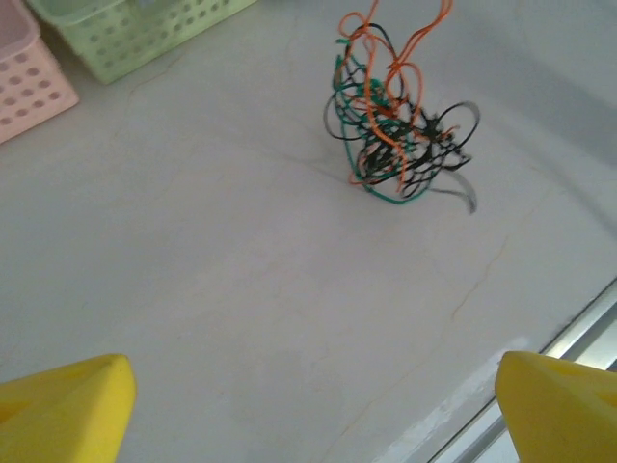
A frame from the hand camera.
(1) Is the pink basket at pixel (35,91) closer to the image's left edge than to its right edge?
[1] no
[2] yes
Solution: [2] yes
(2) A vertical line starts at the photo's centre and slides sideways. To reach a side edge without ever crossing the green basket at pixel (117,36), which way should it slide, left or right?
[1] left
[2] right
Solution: [2] right
